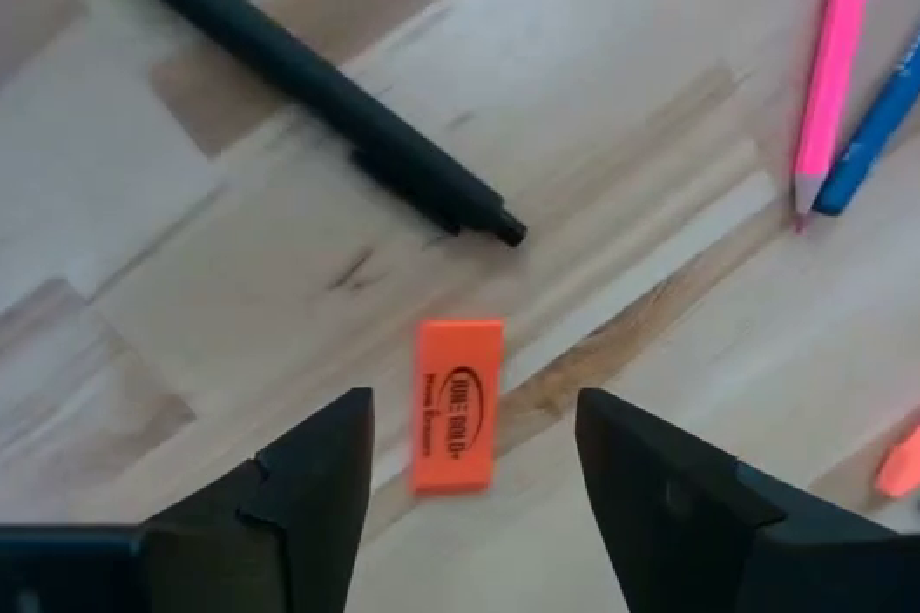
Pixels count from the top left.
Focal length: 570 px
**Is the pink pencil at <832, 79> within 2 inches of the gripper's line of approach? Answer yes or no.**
No

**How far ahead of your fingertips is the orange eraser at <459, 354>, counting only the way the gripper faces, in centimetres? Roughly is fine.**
3

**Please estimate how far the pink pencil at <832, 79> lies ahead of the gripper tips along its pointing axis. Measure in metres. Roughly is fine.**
0.06

